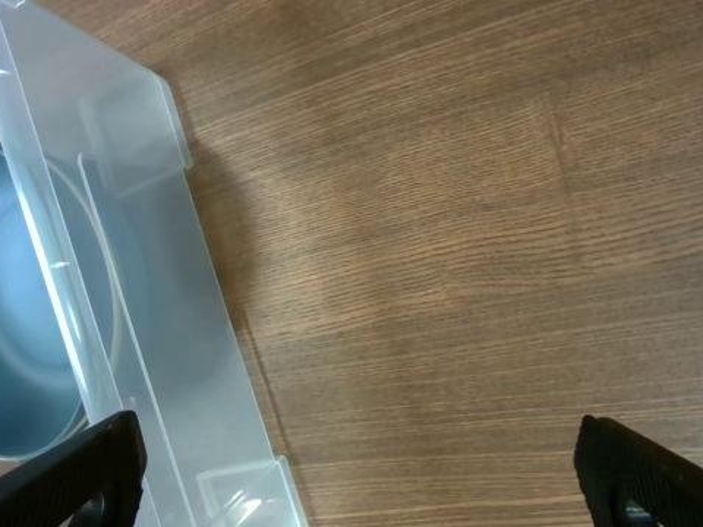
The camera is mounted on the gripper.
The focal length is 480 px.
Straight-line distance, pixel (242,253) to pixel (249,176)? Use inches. 2.0 inches.
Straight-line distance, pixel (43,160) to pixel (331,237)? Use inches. 5.9 inches.
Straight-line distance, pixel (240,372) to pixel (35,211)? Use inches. 6.5 inches.
